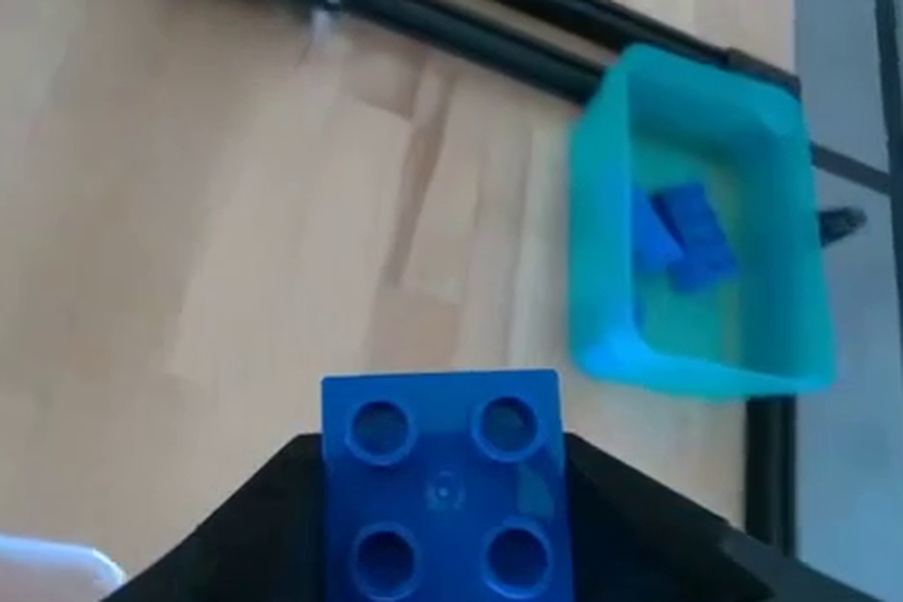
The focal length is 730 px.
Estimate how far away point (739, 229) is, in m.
0.47
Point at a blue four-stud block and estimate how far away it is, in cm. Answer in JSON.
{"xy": [706, 265], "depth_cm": 43.0}
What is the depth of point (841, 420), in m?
1.50
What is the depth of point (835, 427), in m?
1.49
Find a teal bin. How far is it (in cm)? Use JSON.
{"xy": [686, 123], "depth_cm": 45.1}
